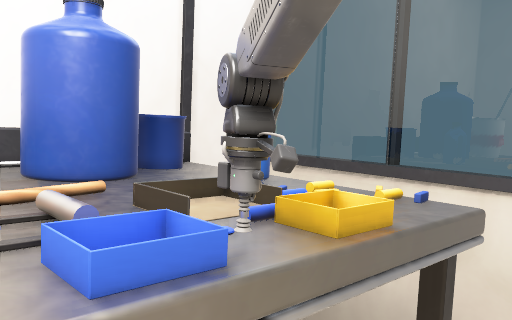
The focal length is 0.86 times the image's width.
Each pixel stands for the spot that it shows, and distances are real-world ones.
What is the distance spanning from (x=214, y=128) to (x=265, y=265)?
168.3 centimetres

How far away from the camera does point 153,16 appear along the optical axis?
187.9 centimetres

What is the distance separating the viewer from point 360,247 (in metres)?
0.631

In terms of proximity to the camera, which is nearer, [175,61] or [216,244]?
[216,244]

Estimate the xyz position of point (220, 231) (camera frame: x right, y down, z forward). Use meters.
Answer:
(-0.040, 0.080, 0.491)

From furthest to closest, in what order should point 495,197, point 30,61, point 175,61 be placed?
point 175,61 → point 495,197 → point 30,61

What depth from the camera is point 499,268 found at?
1541 mm

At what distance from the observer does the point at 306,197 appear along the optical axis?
790mm

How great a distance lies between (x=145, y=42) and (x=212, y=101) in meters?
0.431

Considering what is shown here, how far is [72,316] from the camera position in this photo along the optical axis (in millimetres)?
360

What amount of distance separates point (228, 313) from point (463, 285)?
1.447 meters

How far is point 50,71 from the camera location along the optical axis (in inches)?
41.39

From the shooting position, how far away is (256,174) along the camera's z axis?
0.565 meters

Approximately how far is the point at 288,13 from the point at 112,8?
153.7 centimetres

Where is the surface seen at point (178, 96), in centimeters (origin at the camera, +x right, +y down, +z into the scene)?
(-35.2, -28.8, 200.0)

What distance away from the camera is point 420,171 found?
1721 mm

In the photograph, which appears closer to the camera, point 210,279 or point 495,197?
point 210,279

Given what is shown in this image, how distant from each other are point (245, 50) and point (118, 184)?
0.693 meters

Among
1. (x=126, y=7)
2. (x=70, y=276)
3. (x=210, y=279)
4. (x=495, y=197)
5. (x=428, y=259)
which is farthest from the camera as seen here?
(x=126, y=7)

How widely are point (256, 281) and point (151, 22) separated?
1.625m

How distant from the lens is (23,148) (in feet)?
3.634

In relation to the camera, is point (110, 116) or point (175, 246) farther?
point (110, 116)

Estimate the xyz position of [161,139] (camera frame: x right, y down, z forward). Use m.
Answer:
(-0.310, -0.067, 1.445)
